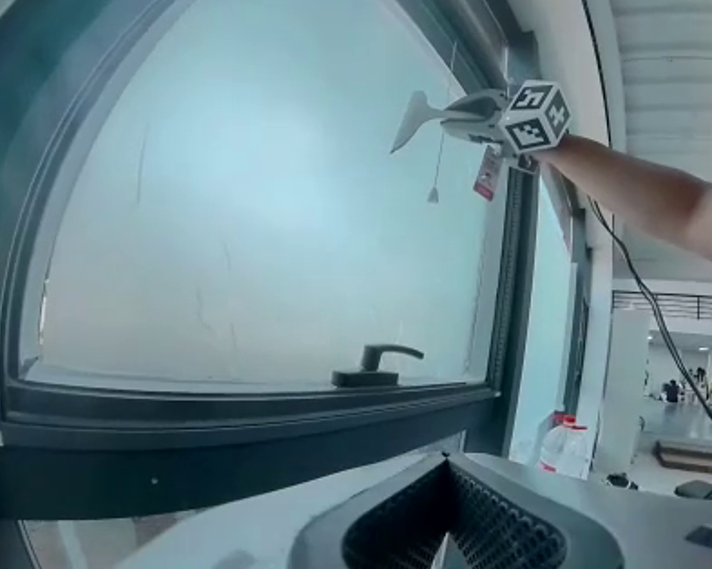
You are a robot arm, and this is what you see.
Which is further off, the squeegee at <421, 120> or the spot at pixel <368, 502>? squeegee at <421, 120>
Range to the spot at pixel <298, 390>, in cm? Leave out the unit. 31.2
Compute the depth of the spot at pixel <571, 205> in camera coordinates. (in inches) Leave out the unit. 75.4
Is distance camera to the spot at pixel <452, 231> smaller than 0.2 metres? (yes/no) No
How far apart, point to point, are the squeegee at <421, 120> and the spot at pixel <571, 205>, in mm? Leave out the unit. 2338
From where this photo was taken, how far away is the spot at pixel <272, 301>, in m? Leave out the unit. 0.347
